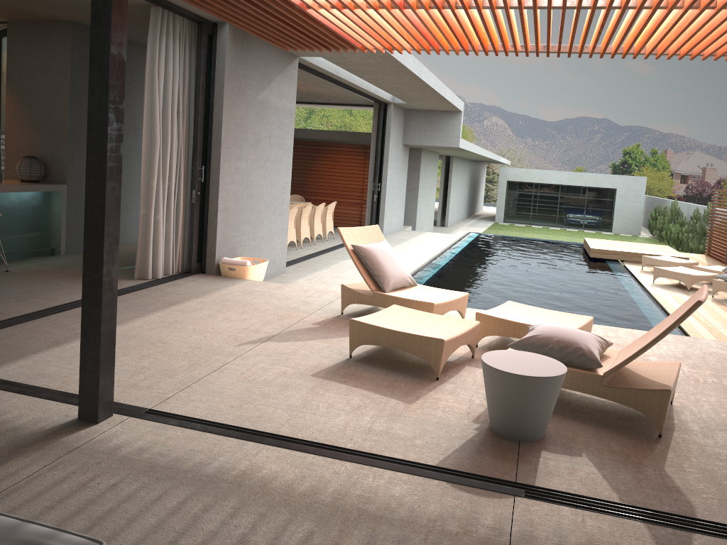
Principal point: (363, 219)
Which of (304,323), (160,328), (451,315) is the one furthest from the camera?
(451,315)

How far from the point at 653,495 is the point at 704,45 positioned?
465 centimetres

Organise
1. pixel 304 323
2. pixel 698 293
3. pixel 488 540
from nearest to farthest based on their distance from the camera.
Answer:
pixel 488 540 < pixel 698 293 < pixel 304 323

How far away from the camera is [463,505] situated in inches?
106

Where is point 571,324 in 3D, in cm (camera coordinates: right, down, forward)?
(168, 85, 507)

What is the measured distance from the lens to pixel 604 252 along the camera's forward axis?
13.9m

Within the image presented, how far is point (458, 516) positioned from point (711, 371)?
3.37m

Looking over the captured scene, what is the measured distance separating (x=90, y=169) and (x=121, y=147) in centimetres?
19

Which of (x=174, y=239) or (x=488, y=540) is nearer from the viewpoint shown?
(x=488, y=540)

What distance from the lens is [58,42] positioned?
791 centimetres

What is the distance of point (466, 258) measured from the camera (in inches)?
500

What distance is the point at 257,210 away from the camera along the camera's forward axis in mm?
8473

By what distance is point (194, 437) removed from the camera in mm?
3158

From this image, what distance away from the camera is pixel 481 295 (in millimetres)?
8981

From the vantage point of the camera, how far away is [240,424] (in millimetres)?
3393

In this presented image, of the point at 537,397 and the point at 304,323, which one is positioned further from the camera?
the point at 304,323

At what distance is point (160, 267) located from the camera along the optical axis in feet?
22.8

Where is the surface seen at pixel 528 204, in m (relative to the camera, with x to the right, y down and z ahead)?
(8.21, -0.75, 31.21)

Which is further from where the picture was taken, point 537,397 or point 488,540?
point 537,397

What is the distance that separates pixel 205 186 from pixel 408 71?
4.10m

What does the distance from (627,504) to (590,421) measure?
1005 mm

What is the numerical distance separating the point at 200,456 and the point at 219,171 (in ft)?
15.9

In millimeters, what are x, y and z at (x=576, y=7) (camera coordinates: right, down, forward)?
(1701, -1700, 5020)
